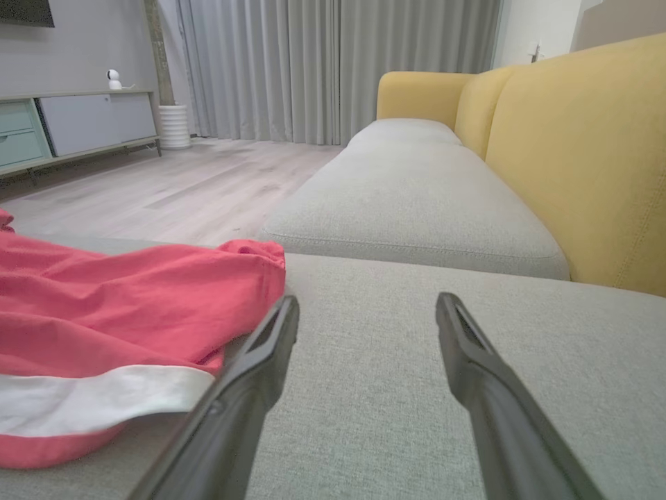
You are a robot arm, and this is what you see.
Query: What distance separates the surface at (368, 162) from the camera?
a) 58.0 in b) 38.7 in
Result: b
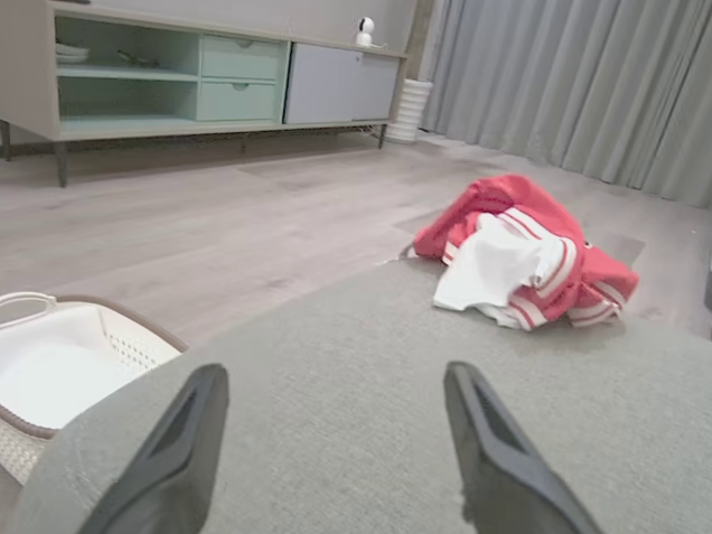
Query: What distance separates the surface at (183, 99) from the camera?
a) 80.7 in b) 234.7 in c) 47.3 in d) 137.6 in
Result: a
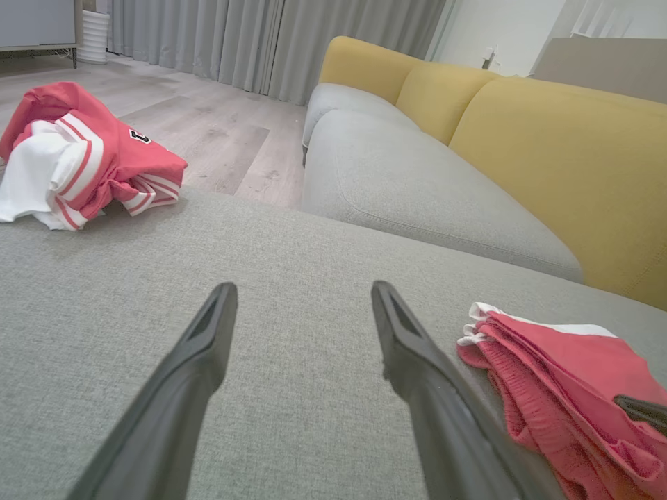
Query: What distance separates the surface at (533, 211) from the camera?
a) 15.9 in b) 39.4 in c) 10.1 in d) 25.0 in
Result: b
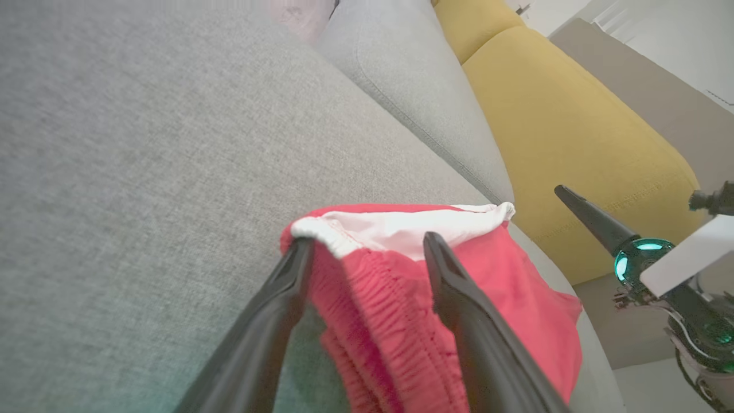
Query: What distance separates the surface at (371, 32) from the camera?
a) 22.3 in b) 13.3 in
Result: a
